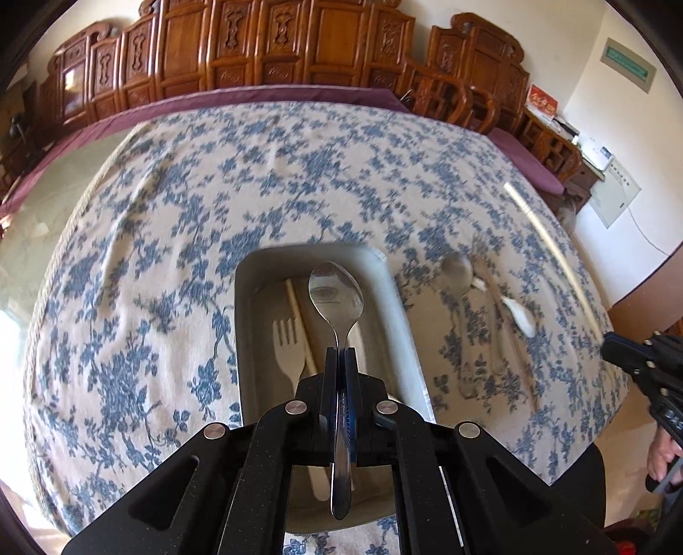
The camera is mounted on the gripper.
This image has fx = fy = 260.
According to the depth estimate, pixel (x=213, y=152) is 35.2 cm from the camera.
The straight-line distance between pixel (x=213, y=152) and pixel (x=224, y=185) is 11.0 cm.
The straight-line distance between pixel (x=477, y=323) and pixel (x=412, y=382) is 13.5 cm.
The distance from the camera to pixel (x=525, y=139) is 107.6 cm.
